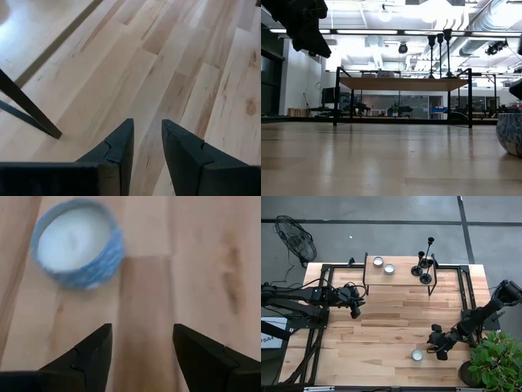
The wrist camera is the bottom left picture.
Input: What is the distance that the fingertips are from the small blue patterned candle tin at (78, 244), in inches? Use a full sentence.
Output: The straight-line distance between the gripper tips and the small blue patterned candle tin at (78, 244) is 2.9 inches.
